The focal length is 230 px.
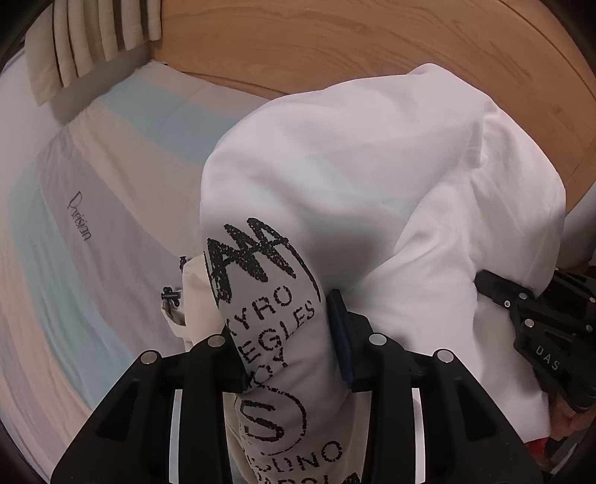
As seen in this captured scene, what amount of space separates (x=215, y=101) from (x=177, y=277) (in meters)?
0.396

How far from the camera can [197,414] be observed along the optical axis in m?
0.043

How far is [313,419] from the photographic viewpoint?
67 millimetres

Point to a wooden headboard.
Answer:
(335, 41)

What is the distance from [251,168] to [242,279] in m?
0.044

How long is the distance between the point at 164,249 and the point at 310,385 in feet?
0.862

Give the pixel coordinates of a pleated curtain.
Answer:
(93, 37)

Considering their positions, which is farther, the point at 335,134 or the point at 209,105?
the point at 209,105

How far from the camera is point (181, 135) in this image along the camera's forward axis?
36.6cm

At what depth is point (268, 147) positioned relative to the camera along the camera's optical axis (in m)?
0.086

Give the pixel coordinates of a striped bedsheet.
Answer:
(75,209)

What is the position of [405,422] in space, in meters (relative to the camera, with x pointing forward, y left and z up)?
(0.040, -0.028, -0.044)

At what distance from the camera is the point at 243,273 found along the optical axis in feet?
0.219

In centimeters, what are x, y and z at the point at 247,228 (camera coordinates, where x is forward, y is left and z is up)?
(7.3, 1.5, 0.6)

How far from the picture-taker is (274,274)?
71mm

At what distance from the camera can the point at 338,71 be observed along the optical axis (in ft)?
1.098

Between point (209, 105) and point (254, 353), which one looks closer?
point (254, 353)

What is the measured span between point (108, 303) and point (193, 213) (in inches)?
6.75

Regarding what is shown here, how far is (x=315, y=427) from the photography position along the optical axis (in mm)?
68

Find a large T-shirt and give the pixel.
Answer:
(354, 179)
